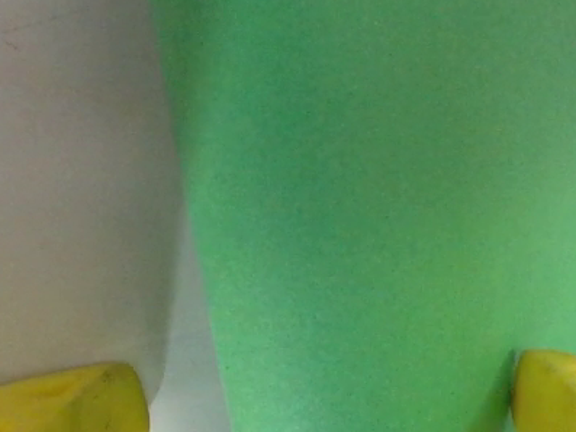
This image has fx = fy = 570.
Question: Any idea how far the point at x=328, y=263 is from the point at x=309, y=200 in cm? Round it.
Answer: 1 centimetre

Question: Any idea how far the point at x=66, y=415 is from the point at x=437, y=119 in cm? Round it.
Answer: 7 centimetres

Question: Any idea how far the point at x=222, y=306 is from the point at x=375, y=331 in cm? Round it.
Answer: 3 centimetres

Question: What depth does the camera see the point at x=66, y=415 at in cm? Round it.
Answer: 8 centimetres

